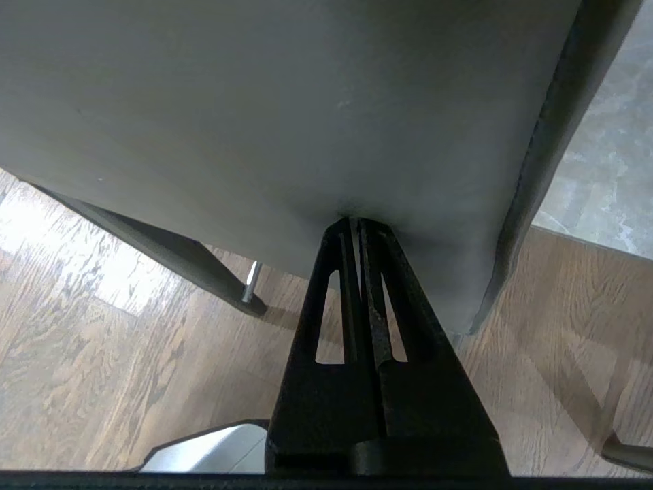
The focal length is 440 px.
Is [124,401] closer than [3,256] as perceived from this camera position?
Yes

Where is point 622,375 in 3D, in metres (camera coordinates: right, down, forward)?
(0.441, 0.194, 0.645)

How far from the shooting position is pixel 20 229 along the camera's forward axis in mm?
1036

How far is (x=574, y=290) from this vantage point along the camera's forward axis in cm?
69.4

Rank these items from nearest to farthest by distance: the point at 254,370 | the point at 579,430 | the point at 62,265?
the point at 579,430 → the point at 254,370 → the point at 62,265

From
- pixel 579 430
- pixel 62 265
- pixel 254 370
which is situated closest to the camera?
pixel 579 430

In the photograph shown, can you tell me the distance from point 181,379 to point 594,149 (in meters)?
0.86

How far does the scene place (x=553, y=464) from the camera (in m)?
0.64

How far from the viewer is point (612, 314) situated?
2.203 feet

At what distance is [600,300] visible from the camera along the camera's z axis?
68.1cm

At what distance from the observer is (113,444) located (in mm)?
839

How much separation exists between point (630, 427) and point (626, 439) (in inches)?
0.72

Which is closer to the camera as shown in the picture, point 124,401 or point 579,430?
point 579,430

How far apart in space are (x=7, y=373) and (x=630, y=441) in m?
1.18

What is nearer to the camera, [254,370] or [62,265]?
[254,370]

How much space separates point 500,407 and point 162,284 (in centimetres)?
66.8

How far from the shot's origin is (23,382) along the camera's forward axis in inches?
36.52

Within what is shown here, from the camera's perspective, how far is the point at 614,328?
665 mm

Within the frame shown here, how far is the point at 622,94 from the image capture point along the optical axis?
2.538ft

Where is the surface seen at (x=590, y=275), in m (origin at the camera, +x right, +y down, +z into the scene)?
(0.423, 0.048, 0.695)

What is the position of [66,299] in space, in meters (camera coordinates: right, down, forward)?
(-0.569, 0.118, 0.952)

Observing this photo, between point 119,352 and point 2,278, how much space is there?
387 mm

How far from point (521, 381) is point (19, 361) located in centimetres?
100.9
